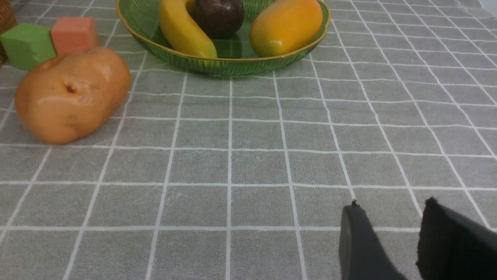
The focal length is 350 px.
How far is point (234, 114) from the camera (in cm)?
33.8
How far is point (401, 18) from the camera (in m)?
0.528
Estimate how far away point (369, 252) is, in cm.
8.7
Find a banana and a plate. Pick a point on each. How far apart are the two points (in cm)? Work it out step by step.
Banana: at (188, 40), depth ≈ 37.6 cm
Plate: at (237, 62), depth ≈ 35.4 cm
Gap across the image ≈ 6.0 cm
Depth gap = 37.6 − 35.4 = 2.2 cm
Total distance = √(gap across the image² + depth gap²) = √(6.0² + 2.2²) = 6.4 cm
